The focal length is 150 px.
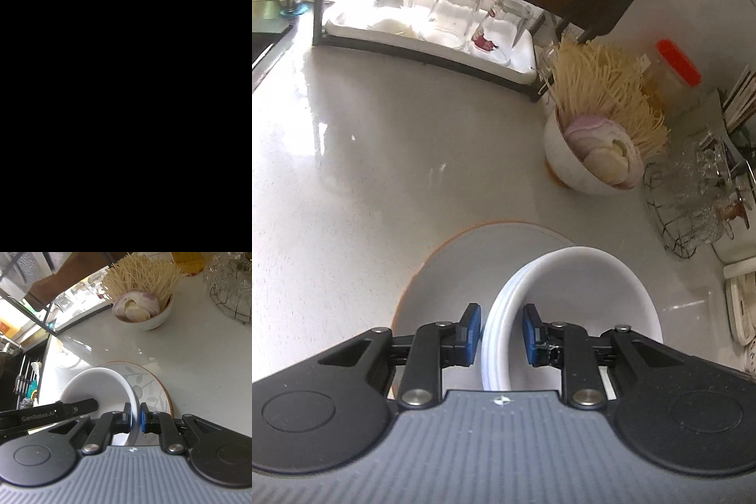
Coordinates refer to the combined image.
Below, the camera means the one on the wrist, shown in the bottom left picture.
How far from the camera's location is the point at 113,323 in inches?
13.34

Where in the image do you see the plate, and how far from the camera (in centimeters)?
(151,387), 20.5 centimeters

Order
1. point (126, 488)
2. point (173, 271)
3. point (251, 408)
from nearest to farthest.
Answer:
1. point (126, 488)
2. point (251, 408)
3. point (173, 271)

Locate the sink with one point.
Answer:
[4,394]

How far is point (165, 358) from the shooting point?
0.834 ft

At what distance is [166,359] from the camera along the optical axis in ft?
0.827

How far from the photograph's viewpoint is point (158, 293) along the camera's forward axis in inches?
8.31

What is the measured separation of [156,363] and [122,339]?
102mm

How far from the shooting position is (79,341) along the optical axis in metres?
0.374

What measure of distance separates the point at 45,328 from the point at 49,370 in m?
0.139

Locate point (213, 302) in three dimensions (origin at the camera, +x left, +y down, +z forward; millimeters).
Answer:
(-190, -165, 242)

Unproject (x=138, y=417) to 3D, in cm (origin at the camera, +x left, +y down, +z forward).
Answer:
(-1.0, 3.3, 11.7)

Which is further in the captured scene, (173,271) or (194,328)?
(194,328)

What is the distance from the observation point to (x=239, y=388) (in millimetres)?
179

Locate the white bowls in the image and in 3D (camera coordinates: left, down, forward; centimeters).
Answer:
(96, 385), at (3.6, 0.9, 17.9)

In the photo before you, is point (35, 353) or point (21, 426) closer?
point (21, 426)

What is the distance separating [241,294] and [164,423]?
252 millimetres

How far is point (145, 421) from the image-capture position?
9.8 centimetres

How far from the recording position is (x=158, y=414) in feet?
0.324

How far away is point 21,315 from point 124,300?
738 mm
